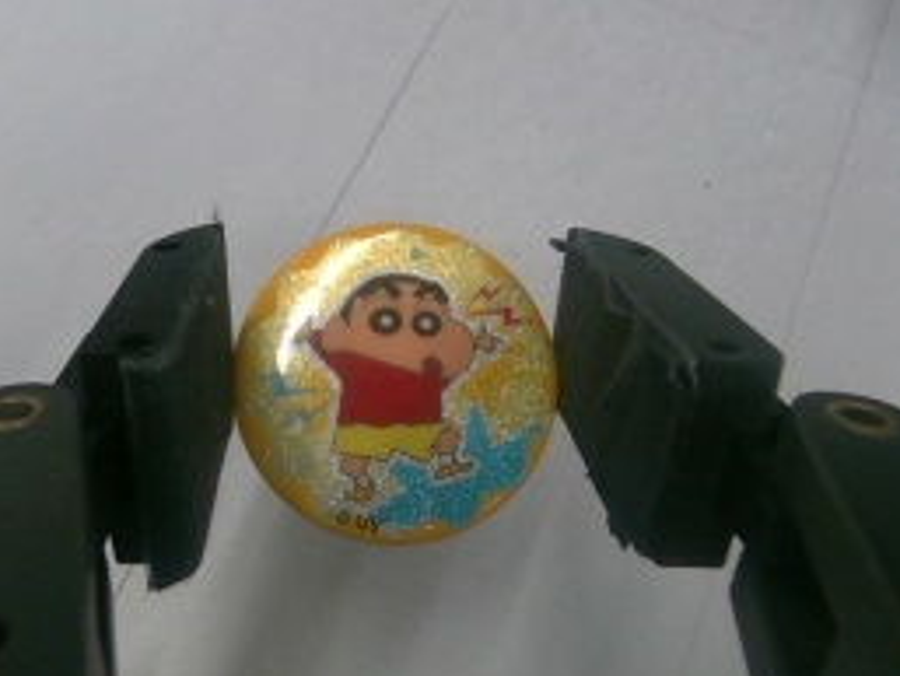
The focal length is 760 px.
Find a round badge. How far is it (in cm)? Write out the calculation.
Position in the image: (397, 352)
Edges: (236, 383), (555, 383)
Apparent size = 555 - 236 = 319 px
Physical size ≈ 3.9 cm
Depth = focal length · physical size / apparent size = 760 · 3.9 / 319 = 9.3 cm
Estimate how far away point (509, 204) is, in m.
0.159
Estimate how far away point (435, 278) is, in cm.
9.5
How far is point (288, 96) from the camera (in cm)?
16.7
